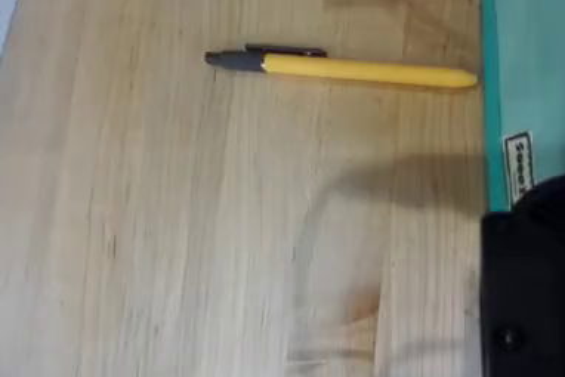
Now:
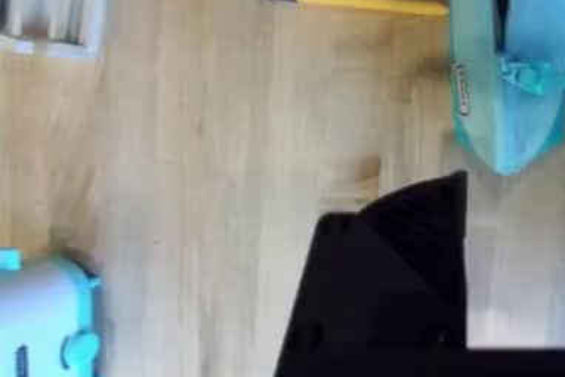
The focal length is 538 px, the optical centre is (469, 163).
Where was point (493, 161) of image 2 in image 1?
hidden
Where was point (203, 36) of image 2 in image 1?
[130, 120]
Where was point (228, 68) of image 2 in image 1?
[162, 164]
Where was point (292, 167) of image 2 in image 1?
[247, 304]
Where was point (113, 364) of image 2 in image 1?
out of view
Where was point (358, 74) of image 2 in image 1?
[348, 168]
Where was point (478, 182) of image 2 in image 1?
hidden
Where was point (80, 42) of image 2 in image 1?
out of view
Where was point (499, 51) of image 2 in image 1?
moved
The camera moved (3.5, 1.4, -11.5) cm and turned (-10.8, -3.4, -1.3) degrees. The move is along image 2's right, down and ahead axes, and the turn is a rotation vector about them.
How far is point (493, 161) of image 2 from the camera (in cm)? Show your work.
Match in image 1: hidden, so can't triangulate
Depth by eye ≈ 34.1 cm
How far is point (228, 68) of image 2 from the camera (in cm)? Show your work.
Match in image 1: (162, 164)
Lens distortion: small
Without the rotation = (162, 164) rotated by (10.8, 3.4, 1.3) degrees = (199, 56)
Parallax in x = 199 - 228 = -29 px
Pixels from centre = 199 - 469 = -270 px
Depth = (focal length · move right - pixels from centre · move ahead) / parallax = (538 · 3.5 - (-270) · (-11.5)) / (-29) = (1883 - 3105) / (-29) = -1222 / (-29) = 42.1 cm
